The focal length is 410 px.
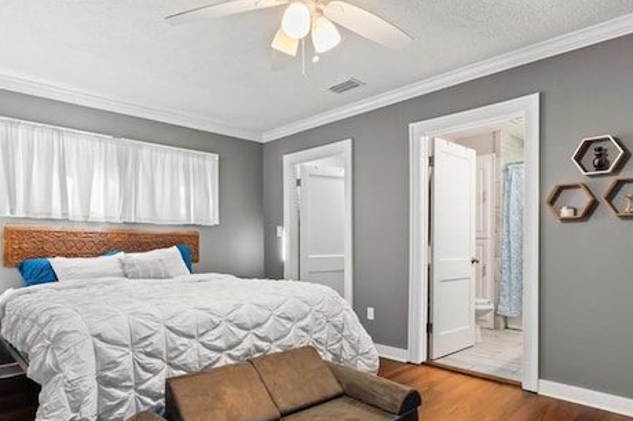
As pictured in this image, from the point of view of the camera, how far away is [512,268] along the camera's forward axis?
18.2 ft

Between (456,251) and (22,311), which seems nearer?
(22,311)

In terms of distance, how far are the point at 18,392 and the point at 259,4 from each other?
3.30m

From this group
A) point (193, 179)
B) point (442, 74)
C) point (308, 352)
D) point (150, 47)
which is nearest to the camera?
point (308, 352)

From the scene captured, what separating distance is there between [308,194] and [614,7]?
3.31 m

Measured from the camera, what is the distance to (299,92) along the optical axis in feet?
13.6

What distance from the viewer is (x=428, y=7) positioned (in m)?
2.73

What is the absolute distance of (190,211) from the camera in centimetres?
471

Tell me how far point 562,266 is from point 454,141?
123 inches

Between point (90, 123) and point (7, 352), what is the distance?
2262 mm

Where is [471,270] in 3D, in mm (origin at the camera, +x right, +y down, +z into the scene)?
(1668, 664, 4655)

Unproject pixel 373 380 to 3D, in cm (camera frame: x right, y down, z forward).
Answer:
(32, 99, 238)

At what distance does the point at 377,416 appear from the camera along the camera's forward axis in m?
2.18

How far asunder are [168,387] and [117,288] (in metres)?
1.32

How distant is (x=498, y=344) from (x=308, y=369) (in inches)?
127

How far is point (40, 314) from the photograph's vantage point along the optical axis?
213 cm

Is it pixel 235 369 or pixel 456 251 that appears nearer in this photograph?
pixel 235 369

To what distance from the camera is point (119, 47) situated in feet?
9.94

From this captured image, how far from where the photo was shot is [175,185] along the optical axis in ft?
15.0

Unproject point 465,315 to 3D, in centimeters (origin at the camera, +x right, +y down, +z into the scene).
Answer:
(158, 114, 454)

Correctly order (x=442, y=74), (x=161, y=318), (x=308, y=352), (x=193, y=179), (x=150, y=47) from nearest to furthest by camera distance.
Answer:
(x=161, y=318)
(x=308, y=352)
(x=150, y=47)
(x=442, y=74)
(x=193, y=179)

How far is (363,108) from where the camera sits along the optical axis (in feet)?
14.7
